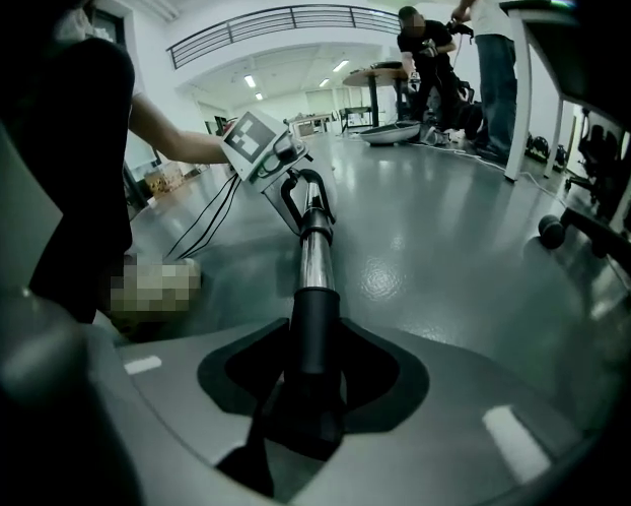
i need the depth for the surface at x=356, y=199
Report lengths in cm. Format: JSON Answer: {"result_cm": 35.1}
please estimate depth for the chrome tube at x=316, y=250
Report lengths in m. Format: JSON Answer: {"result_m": 0.159}
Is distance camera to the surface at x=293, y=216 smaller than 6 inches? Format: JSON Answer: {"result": false}
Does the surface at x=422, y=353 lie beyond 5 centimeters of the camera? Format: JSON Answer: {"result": true}
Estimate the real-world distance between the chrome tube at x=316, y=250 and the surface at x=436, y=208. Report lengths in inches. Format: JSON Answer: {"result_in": 11.6}
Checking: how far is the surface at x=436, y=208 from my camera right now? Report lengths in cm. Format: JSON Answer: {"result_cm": 26.9}
